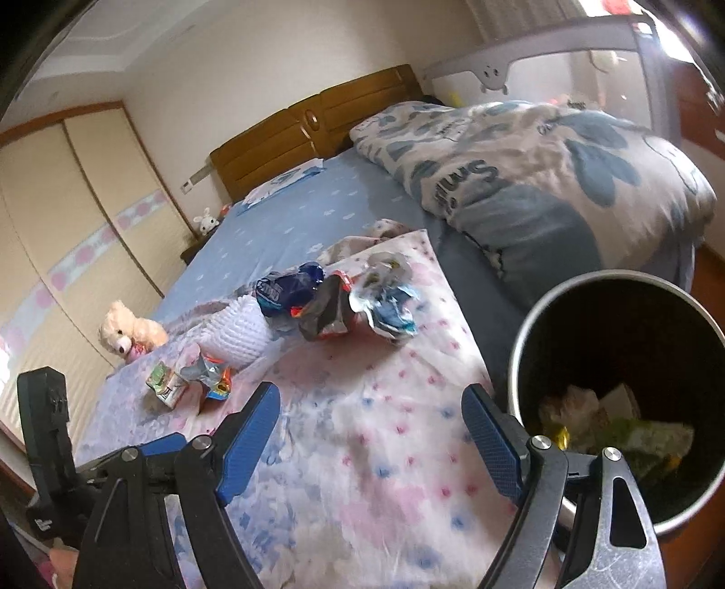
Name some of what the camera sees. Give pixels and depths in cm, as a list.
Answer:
- crumpled silver-and-blue foil wrapper [385, 299]: 21.4 cm
- small green drink carton [166, 385]: 29.8 cm
- orange-and-silver torn wrapper [211, 376]: 26.3 cm
- rolled grey-blue patterned duvet [535, 181]: 28.9 cm
- cream teddy bear [129, 331]: 48.3 cm
- dark blue crinkled packet [288, 286]: 30.5 cm

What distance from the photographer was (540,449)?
0.217 ft

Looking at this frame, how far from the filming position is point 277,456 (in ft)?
0.635

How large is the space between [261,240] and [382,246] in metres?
0.742

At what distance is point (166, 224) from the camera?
191.7 centimetres

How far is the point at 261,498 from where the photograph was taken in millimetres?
167

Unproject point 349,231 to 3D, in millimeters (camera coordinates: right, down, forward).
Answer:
(-48, -204, 693)

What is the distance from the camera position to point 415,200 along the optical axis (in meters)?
0.651

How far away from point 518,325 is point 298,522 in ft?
1.029

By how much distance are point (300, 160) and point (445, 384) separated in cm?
224.0

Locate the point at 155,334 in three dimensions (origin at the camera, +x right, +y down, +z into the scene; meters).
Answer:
(-0.533, 0.059, 0.548)

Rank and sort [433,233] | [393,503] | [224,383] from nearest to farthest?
1. [393,503]
2. [224,383]
3. [433,233]

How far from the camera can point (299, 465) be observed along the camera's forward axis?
181 millimetres

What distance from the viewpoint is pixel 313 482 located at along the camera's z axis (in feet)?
0.546

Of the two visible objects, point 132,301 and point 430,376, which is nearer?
point 430,376

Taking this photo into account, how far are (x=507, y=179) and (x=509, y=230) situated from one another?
3.55 inches

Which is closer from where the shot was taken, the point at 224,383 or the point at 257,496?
the point at 257,496

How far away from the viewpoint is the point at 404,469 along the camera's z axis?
5.97 inches
